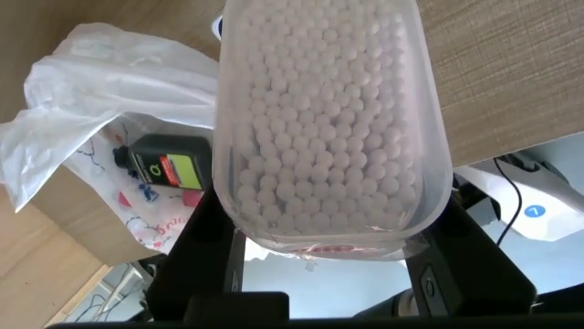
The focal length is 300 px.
Which is at a greater distance from the camera, the spot at pixel (x=86, y=228) or the spot at pixel (x=534, y=55)?
The spot at pixel (x=86, y=228).

In this photo, does the spot at pixel (x=126, y=195) lie less than 70 cm from the point the shot was taken from?
Yes.

Quick check: how far is the spot at pixel (x=86, y=228) from the spot at pixel (x=533, y=36)?
76.3 cm.

